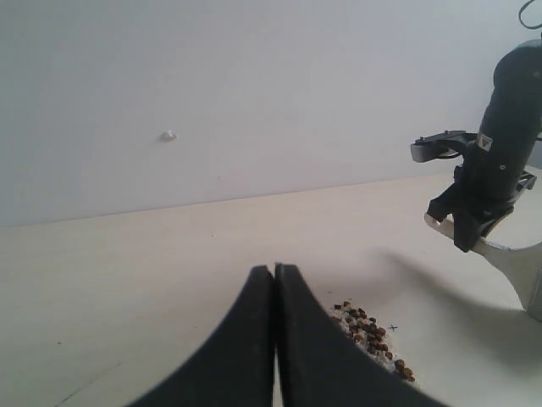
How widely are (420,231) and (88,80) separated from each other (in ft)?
1.810

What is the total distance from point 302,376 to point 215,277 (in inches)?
18.63

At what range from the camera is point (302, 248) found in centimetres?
60.5

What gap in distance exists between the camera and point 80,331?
42.7 cm

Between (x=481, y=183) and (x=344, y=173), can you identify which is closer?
(x=481, y=183)

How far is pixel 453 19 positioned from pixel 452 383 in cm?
64.8

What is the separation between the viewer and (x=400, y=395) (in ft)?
0.194

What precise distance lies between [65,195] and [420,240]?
1.799ft

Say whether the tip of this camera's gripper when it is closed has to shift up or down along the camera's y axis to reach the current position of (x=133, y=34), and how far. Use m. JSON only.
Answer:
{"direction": "up", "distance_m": 0.243}

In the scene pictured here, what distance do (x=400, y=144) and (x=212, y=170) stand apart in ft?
1.297

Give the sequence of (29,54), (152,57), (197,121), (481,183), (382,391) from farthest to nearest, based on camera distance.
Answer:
(197,121), (152,57), (29,54), (481,183), (382,391)

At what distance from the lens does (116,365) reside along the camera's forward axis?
387 millimetres

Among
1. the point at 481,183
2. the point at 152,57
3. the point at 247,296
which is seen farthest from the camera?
the point at 152,57

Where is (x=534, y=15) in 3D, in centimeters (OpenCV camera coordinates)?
(52.5, -33.5, 83.2)

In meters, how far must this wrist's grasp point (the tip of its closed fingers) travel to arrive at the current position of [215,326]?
0.348

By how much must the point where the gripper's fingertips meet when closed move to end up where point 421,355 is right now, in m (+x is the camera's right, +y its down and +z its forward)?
(0.149, 0.138, 0.298)

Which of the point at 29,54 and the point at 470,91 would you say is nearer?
the point at 29,54

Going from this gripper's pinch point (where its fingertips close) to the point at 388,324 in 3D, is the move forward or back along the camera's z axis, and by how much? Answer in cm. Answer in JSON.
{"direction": "forward", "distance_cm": 33.8}

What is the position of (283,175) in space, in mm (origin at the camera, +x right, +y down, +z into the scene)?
(26, -17, 781)

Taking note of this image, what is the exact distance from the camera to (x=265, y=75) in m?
0.687

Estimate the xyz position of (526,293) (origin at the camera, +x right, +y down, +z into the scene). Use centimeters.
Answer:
(28.3, 12.0, 46.4)

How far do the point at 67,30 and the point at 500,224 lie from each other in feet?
2.388

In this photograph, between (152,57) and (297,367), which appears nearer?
(297,367)

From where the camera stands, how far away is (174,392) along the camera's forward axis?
62 mm

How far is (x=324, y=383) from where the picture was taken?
0.208ft

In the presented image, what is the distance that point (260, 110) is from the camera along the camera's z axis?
2.327 ft

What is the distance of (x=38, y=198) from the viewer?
2.068 ft
